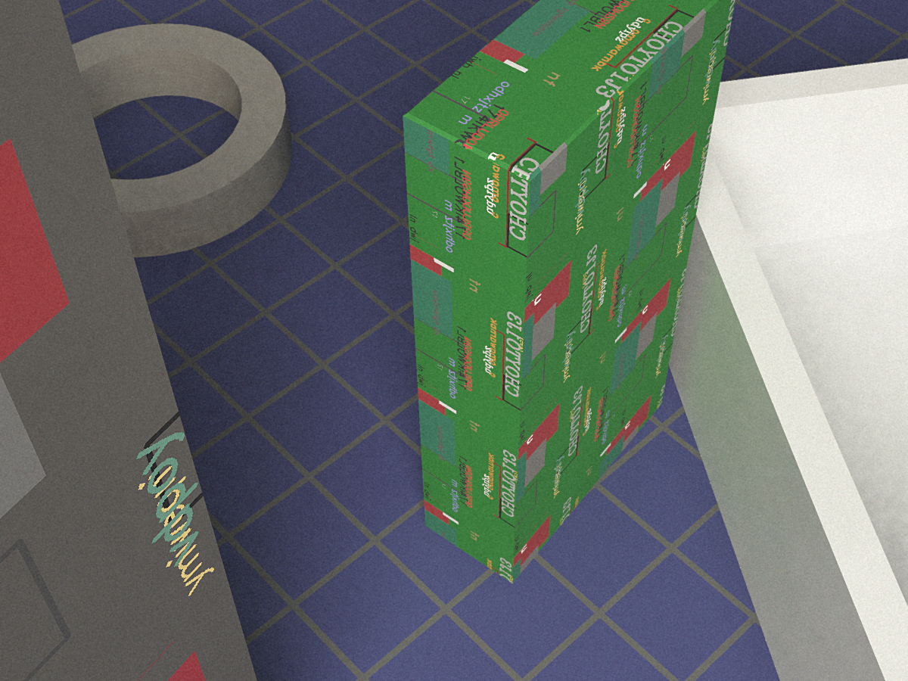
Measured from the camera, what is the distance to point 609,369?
0.390m

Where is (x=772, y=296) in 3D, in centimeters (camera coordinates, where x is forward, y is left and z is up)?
(39.0, -9.3, 1.3)

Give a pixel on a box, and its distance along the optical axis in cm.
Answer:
(552,255), 31.1 cm

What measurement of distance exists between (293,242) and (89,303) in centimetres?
32.5

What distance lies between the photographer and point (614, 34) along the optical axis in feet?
1.018

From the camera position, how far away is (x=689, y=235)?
1.283 ft

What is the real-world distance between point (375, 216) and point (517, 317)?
0.688 feet

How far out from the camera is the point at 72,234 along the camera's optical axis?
0.577 ft

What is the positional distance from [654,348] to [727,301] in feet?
0.112

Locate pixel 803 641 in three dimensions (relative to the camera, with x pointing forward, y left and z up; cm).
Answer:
(36.8, -9.6, -8.3)

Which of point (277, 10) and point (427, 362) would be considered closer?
point (427, 362)

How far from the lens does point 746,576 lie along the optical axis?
41.3 centimetres

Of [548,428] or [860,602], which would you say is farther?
[548,428]

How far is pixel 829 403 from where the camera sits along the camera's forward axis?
1.490 ft

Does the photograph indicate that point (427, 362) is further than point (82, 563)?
Yes

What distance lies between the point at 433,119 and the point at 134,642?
0.127 m

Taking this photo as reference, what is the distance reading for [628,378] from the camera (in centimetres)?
41.0

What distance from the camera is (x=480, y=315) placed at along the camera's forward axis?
0.327 metres
